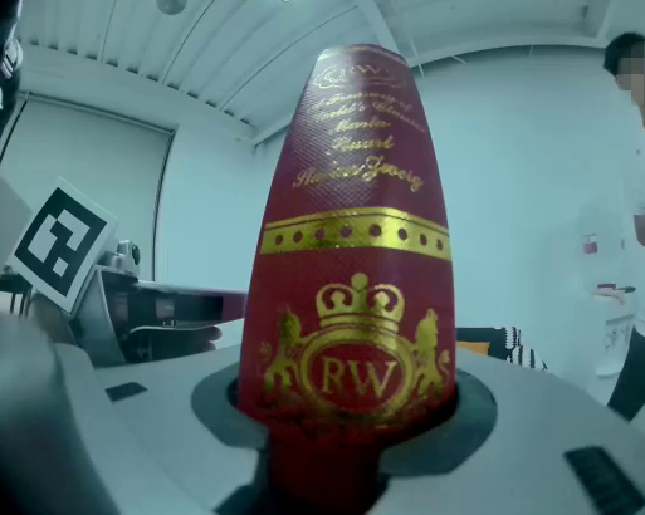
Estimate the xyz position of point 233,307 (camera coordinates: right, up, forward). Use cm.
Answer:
(-7.9, -4.4, 16.2)

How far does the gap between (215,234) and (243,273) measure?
517 mm

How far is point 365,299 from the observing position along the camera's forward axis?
50mm

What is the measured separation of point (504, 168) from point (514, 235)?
0.433 meters

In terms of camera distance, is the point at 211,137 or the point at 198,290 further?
the point at 211,137

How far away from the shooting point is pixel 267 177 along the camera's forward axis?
203.3 centimetres

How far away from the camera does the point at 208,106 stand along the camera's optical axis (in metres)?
1.587

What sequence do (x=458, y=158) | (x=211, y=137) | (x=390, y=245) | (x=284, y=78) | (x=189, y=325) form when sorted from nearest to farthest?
(x=390, y=245)
(x=189, y=325)
(x=458, y=158)
(x=284, y=78)
(x=211, y=137)

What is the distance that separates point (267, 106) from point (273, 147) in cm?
47.6

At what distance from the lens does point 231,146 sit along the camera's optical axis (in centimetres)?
189.5

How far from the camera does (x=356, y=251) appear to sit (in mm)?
51

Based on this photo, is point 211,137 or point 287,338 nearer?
point 287,338

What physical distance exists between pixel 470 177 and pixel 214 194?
2266 millimetres

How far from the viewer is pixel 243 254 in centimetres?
208.7

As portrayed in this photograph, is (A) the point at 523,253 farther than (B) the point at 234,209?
No

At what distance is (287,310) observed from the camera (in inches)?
2.18

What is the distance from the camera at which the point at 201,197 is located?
1.720 metres

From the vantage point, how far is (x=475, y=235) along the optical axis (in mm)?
939

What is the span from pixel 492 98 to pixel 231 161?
2515 mm

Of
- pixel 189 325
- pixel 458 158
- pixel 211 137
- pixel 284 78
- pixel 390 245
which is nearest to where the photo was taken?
pixel 390 245

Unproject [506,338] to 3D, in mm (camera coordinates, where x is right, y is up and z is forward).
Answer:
(1021, -496, 756)

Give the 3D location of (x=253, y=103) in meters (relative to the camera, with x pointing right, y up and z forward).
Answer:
(-0.806, 1.644, 1.665)
